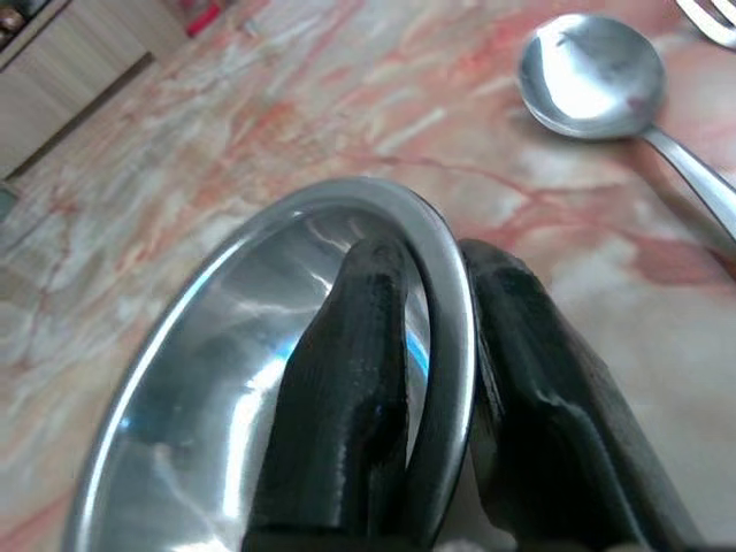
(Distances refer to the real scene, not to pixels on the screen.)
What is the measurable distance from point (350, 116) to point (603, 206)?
16.8 centimetres

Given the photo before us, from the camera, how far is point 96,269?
366 mm

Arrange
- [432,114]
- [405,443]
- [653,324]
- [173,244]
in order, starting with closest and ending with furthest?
[405,443] → [653,324] → [432,114] → [173,244]

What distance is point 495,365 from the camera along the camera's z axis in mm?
66

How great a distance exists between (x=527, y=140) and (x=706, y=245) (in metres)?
0.07

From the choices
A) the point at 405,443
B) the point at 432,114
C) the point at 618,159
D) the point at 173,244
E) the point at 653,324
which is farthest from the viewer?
the point at 173,244

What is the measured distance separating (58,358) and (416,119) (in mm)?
272

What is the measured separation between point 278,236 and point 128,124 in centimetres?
60.4

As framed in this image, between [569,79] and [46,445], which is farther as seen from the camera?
[46,445]

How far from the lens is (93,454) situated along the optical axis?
0.14 meters

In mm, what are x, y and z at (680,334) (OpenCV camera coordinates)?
(70, 14, 104)

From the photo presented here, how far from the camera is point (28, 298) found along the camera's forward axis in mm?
424

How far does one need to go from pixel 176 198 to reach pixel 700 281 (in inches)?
13.27

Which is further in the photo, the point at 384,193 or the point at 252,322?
the point at 252,322

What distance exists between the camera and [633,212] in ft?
0.42

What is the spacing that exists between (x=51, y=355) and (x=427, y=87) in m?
0.29

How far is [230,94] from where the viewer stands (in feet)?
1.45

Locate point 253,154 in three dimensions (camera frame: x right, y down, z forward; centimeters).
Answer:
(-7.7, -8.0, 31.8)

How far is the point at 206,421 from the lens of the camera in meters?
0.15

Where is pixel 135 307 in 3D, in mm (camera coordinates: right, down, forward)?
(-140, 22, 281)

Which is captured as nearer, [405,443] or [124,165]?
[405,443]

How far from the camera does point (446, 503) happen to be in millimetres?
62

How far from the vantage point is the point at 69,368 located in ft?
0.93
